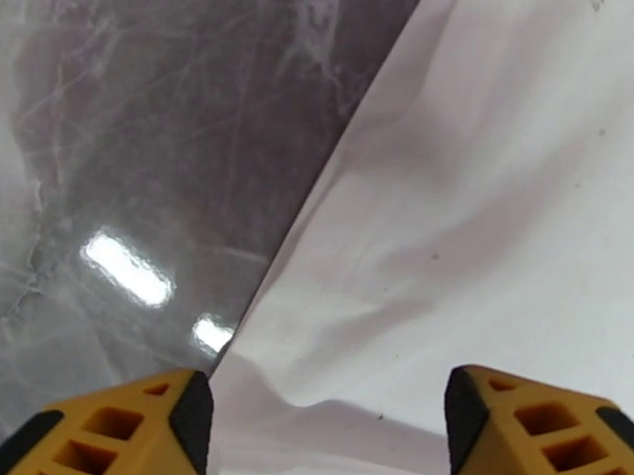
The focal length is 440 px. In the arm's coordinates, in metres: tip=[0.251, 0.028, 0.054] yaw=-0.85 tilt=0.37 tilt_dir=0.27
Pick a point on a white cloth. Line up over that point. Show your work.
White cloth: pixel (531, 205)
Where the gripper would land: (310, 299)
Error right in the picture ~ 0.081 m
Error up in the picture ~ 0.027 m
Picture right, in the arm's axes = (cos(yaw), sin(yaw)) = (cos(-0.85), sin(-0.85)) = (0.660, -0.751)
Picture up, in the arm's axes = (-sin(yaw), cos(yaw)) = (0.751, 0.660)
Move = error right * picture right + error up * picture up = 0.081 * (0.660, -0.751) + 0.027 * (0.751, 0.660) = (0.074, -0.043) m
Target = tip + move = (0.251, 0.028) + (0.074, -0.043) = (0.325, -0.015) m
Distance to move = sqrt(0.074**2 + (-0.043)**2) = 0.086 m
Lined up to begin with (within 0.02 m)? 0.086 >= 0.02, so no
